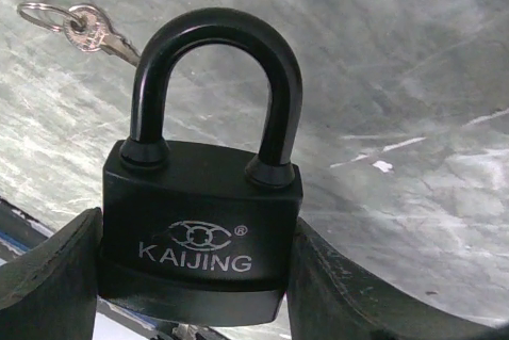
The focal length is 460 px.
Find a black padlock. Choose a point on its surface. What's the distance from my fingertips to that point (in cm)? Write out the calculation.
Where the fingertips would meet: at (198, 223), depth ≈ 14.9 cm
Black padlock: at (200, 200), depth ≈ 11.8 cm
Ahead = object depth - fingertip depth = 11.8 - 14.9 = -3.1 cm
Right of the fingertips ≈ 0.2 cm
Down from the fingertips ≈ -0.9 cm
Total distance = √(ahead² + right² + down²) = √((-3.1)² + 0.2² + (-0.9)²) = 3.2 cm
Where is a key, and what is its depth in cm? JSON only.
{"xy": [91, 33], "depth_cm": 17.3}
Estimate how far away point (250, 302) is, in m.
0.13
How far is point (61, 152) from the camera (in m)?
0.25
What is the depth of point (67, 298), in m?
0.10
